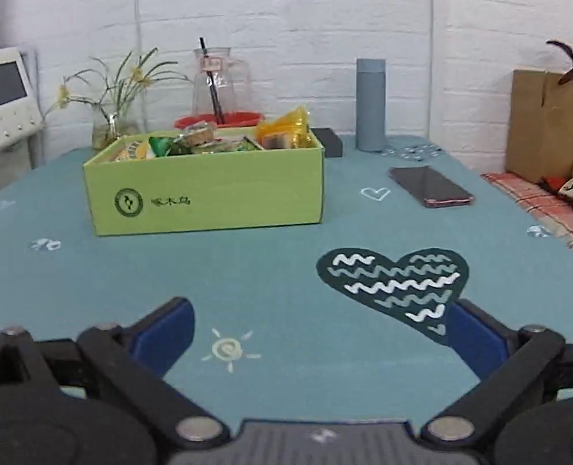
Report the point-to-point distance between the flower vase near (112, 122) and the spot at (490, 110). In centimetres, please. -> 86.9
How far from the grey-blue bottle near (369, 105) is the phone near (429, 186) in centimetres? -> 27.3
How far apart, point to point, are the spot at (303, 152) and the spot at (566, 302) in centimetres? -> 31.3
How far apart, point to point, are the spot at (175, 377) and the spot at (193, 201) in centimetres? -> 24.7
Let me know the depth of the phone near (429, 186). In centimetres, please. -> 60.3
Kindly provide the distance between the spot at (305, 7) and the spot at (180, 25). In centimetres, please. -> 28.3
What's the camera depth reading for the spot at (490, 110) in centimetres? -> 93.1
